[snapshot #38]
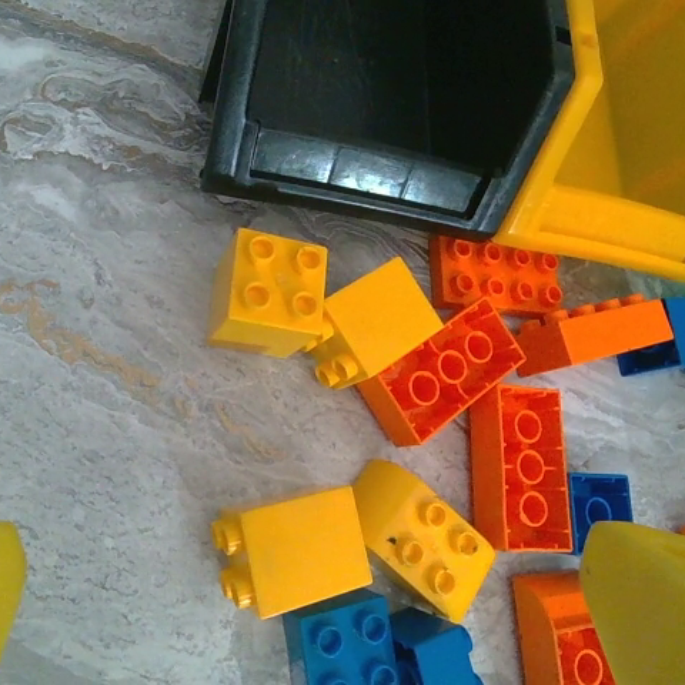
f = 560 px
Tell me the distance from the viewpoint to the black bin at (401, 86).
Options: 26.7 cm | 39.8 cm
26.7 cm
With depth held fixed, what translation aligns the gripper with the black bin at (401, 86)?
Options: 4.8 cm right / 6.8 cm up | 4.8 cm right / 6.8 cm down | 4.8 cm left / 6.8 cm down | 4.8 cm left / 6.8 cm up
4.8 cm right / 6.8 cm up
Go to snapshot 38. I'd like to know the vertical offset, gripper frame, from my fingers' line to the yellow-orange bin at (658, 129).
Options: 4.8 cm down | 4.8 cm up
4.8 cm up
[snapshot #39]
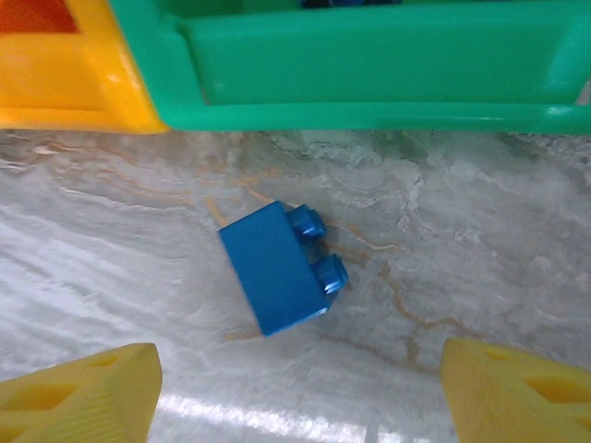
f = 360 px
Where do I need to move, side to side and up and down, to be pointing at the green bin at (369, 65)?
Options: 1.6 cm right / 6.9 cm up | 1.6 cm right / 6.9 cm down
1.6 cm right / 6.9 cm up
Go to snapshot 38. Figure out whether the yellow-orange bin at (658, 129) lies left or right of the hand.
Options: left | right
right
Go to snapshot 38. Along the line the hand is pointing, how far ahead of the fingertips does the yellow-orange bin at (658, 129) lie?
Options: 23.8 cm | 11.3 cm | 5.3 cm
23.8 cm
